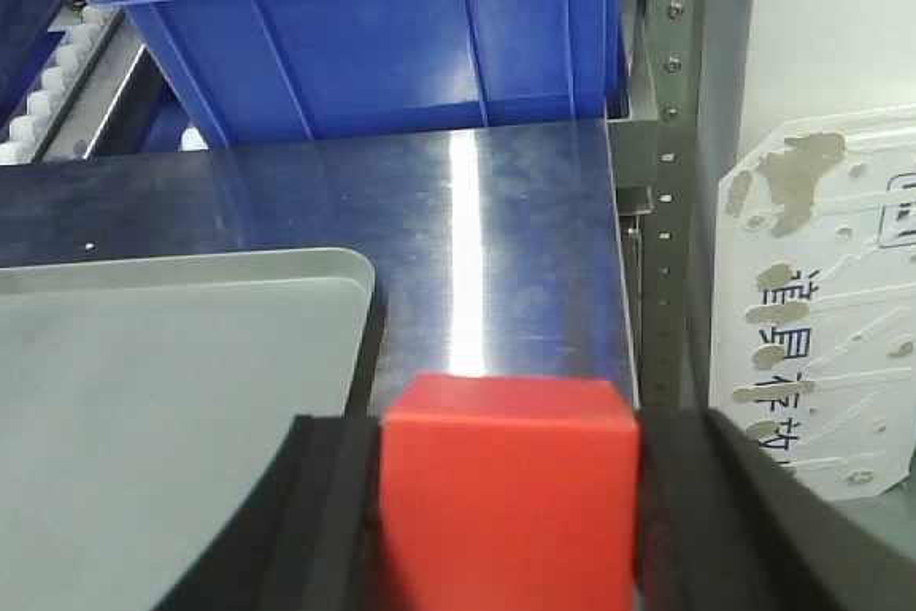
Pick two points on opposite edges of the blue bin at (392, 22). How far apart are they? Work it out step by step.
Real span ≈ 31.4 cm
Edge pixels: (135, 22), (618, 22)
Span in pixels = 618 - 135 = 483 px
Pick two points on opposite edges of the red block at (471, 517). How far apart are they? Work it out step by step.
Real span ≈ 3.2 cm
Edge pixels: (381, 516), (633, 521)
Span in pixels = √((633 - 381)² + (521 - 516)²) = 252 px
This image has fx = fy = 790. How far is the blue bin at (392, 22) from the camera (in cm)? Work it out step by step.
Distance from the camera = focal length · real span / span in pixels = 790 · 31.4 / 483 = 51.4 cm
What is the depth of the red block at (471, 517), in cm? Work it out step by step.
Distance from the camera = focal length · real span / span in pixels = 790 · 3.2 / 252 = 10.0 cm
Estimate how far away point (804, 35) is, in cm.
74.3
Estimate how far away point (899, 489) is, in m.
1.215
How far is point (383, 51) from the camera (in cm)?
53.2
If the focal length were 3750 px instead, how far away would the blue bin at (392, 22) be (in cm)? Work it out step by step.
Distance from the camera = focal length · real span / span in pixels = 3750 · 31.4 / 483 = 243.8 cm
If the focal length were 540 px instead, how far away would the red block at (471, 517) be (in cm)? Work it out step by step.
Distance from the camera = focal length · real span / span in pixels = 540 · 3.2 / 252 = 6.9 cm
